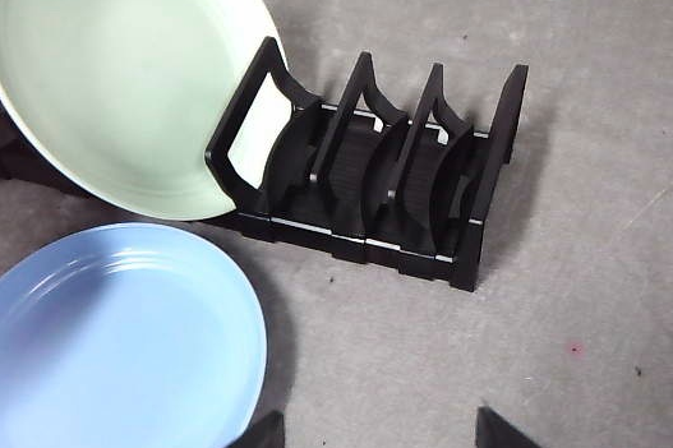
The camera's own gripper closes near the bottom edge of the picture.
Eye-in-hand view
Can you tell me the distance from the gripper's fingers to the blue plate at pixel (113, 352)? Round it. 29 centimetres
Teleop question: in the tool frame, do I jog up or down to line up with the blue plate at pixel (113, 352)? down
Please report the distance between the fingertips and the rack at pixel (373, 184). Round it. 29 centimetres
